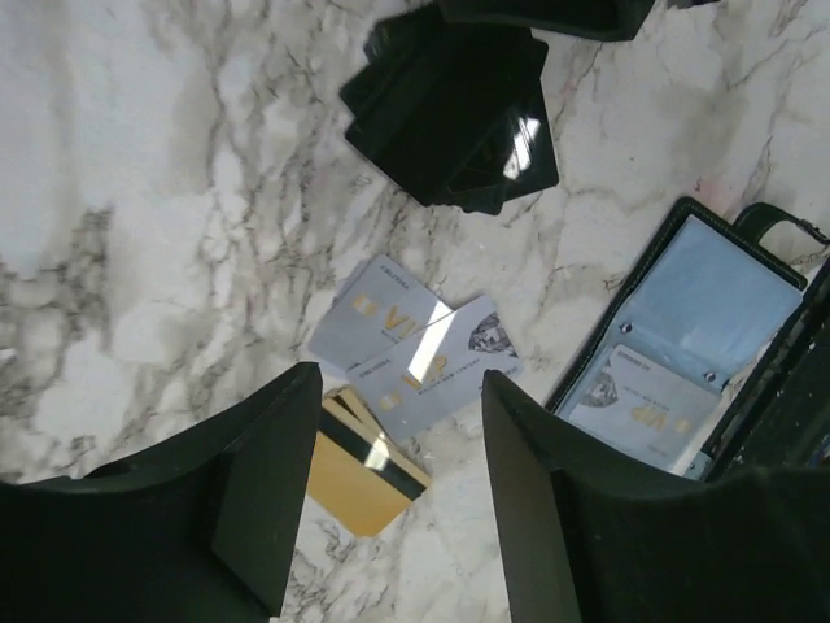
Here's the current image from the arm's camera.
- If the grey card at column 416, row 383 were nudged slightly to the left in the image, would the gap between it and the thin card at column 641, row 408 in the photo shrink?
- No.
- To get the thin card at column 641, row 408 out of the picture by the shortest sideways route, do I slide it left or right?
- Right.
